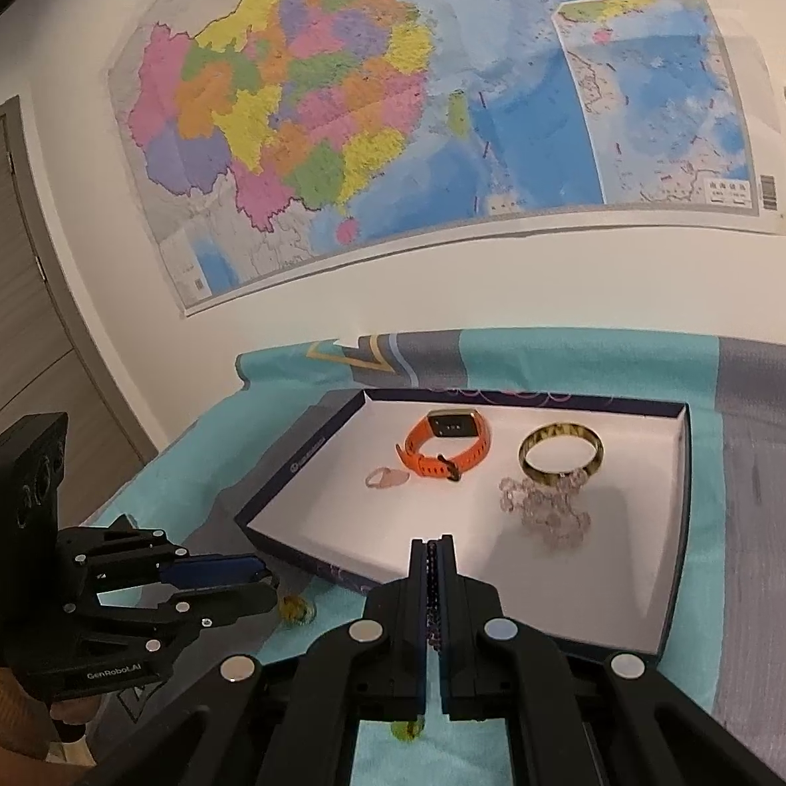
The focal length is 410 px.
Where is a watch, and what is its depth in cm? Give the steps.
Pixel: (449, 421)
Edge pixels: (413, 471), (481, 415)
Span in the image = √((481 - 413)² + (471 - 415)²) = 88 px
Actual span ≈ 6.9 cm
Distance = focal length · actual span / span in the image = 410 · 6.9 / 88 = 32.1 cm
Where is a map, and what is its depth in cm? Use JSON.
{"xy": [297, 133], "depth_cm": 33.8}
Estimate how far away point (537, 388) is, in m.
0.387
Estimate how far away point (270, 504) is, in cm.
31.6
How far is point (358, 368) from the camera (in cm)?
50.7
